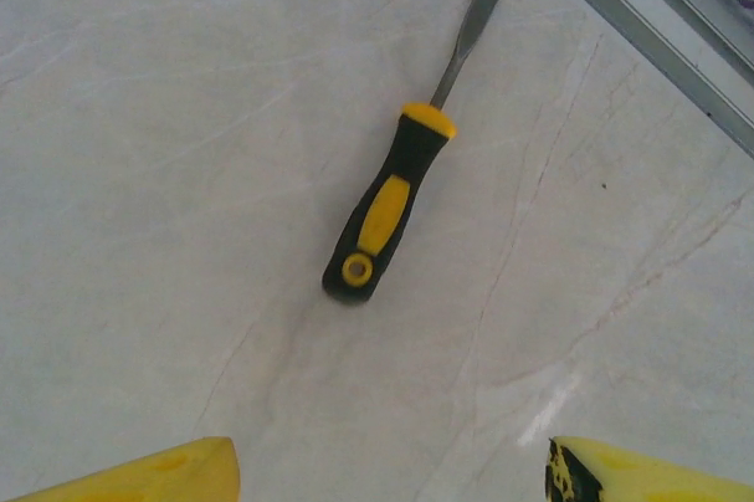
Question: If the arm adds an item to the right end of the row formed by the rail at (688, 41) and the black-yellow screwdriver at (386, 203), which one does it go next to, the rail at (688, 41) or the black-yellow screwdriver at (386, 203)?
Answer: The rail.

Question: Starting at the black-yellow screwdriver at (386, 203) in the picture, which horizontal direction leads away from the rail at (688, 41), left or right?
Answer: Left.

